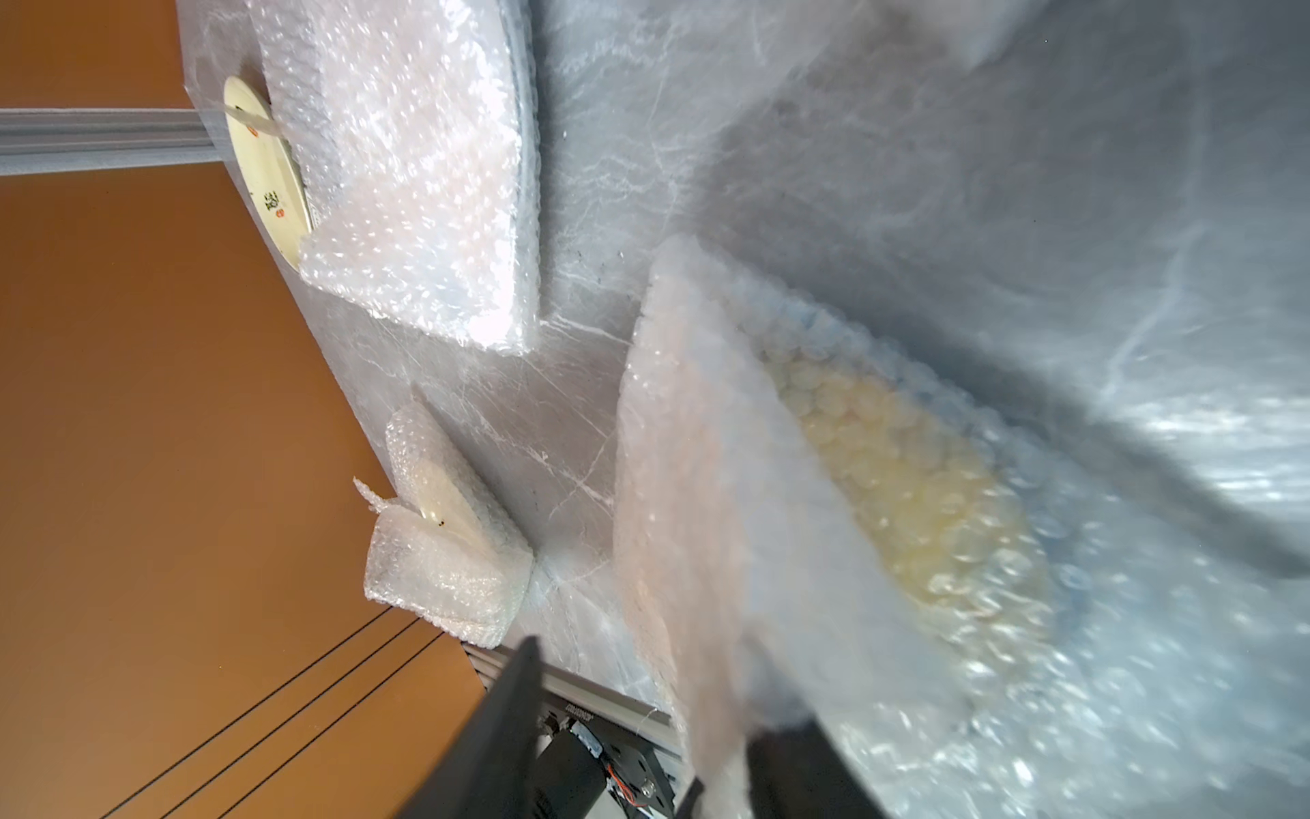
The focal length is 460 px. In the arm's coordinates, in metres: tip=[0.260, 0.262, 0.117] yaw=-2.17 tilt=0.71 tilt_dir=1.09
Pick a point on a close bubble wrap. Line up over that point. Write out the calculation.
Close bubble wrap: pixel (402, 95)
Spot straight below the gripper: (839, 428)
Gap right in the picture ≈ -0.186 m
Gap up in the picture ≈ 0.096 m
Picture right, in the arm's axes = (cos(yaw), sin(yaw)) = (cos(-2.17), sin(-2.17)) = (-0.564, -0.826)
Picture up, in the arm's axes = (-sin(yaw), cos(yaw)) = (0.826, -0.564)
Move = gap right · picture right + gap up · picture up = -0.186 · (-0.564, -0.826) + 0.096 · (0.826, -0.564) = (0.184, 0.099) m
New position = tip + move = (0.260, 0.262) + (0.184, 0.099) = (0.444, 0.361) m
Distance to move = √(0.184² + 0.099²) = 0.209 m
Already lined up (within 0.02 m)? 0.209 ≥ 0.02, so no
